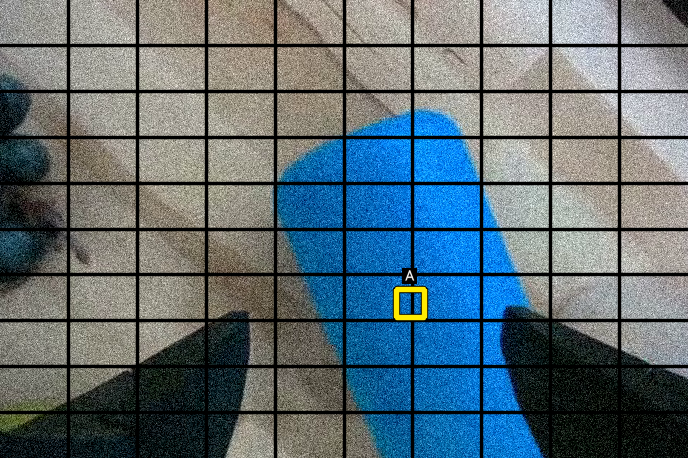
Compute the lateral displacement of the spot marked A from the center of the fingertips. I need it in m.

0.011 right

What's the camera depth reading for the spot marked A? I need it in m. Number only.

0.153

